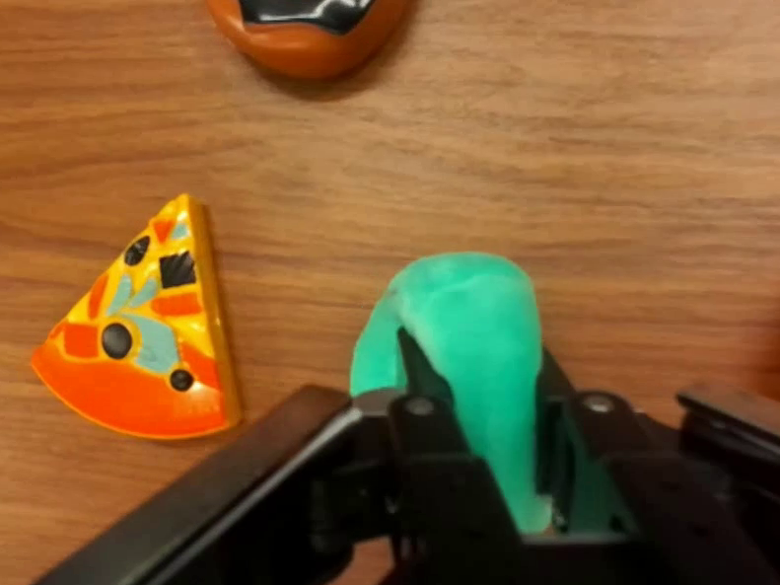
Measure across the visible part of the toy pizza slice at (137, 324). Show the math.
Physical span ≈ 5.7 cm
Opposite edges: (43, 341), (221, 310)
Span in pixels = sqrt((221 - 43)^2 + (341 - 310)^2) = 181 px
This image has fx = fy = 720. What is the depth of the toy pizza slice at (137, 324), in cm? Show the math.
Depth = focal length * physical span / span in pixels = 720 * 5.7 / 181 = 22.7 cm
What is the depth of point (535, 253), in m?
0.208
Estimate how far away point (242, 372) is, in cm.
22.5
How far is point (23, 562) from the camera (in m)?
0.239
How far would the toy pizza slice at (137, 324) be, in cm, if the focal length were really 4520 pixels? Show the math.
Depth = focal length * physical span / span in pixels = 4520 * 5.7 / 181 = 142.3 cm
